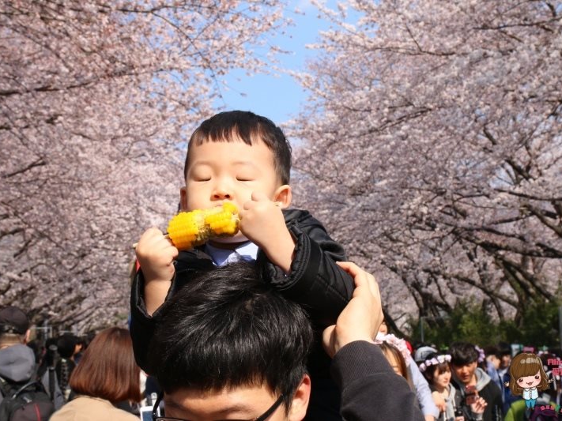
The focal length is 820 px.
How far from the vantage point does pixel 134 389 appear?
4133mm

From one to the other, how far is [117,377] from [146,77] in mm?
7634

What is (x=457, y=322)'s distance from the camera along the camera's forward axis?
23730 mm

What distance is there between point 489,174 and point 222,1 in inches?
232

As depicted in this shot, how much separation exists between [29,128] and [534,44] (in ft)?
24.9

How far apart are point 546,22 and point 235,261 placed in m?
9.03

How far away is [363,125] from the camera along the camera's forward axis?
14.2 m

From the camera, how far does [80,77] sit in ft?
35.7

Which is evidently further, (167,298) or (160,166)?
(160,166)

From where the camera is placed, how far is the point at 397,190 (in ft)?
50.0

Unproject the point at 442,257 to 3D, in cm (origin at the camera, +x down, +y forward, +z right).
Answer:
(127, 2239, 439)

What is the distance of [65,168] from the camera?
14585 mm

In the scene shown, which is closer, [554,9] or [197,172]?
[197,172]

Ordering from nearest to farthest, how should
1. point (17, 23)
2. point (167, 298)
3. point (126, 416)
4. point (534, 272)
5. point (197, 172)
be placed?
point (167, 298), point (197, 172), point (126, 416), point (17, 23), point (534, 272)

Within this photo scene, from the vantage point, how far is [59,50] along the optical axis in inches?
395

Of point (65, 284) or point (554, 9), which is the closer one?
point (554, 9)

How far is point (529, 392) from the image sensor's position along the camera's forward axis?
218cm

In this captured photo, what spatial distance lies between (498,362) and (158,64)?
6.20 meters

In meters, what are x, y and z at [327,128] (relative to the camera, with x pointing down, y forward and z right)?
(-1.66, 16.52, 0.94)

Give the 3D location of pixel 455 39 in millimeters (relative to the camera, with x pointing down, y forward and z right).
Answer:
(-2635, 12680, 2695)

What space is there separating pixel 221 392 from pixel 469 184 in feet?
43.1

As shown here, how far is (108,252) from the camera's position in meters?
19.3

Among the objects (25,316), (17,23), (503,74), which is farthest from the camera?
(503,74)
